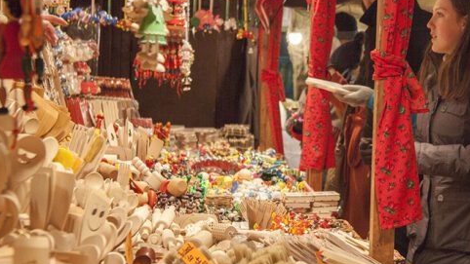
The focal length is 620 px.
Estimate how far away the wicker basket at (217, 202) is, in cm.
321.7
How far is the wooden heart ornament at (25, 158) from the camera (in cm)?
124.9
